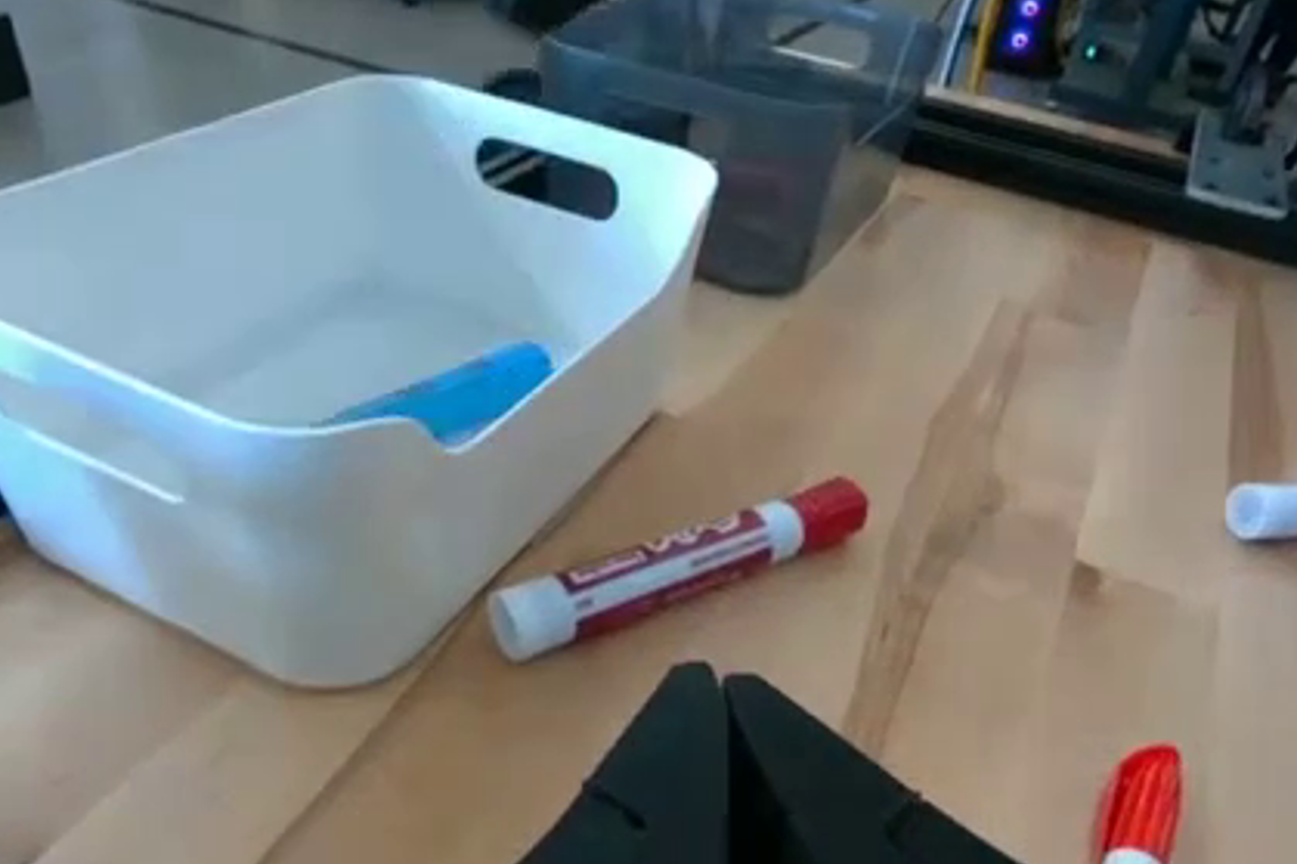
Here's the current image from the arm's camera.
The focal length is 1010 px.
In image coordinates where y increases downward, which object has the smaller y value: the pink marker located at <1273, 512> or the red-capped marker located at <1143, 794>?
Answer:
the pink marker
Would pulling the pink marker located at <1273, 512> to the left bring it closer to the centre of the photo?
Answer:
yes
